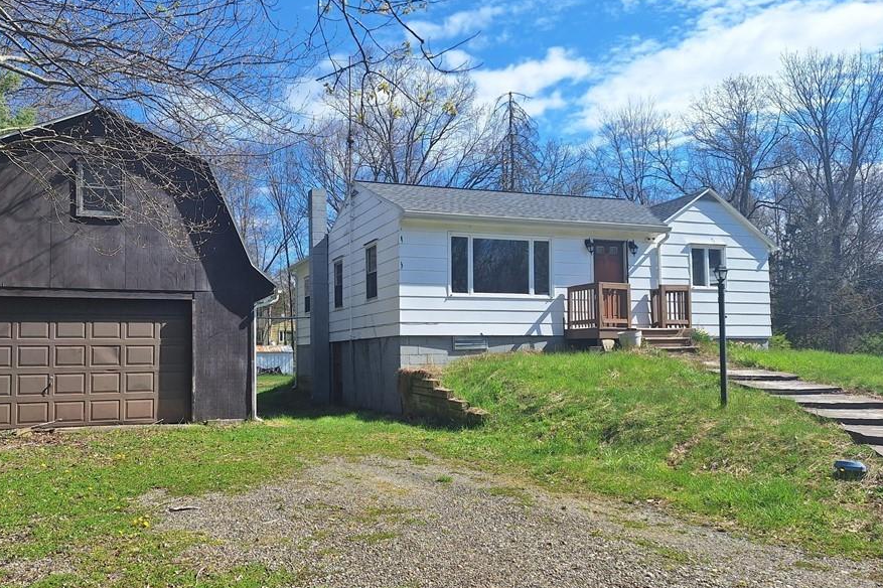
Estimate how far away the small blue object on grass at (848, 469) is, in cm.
586.7
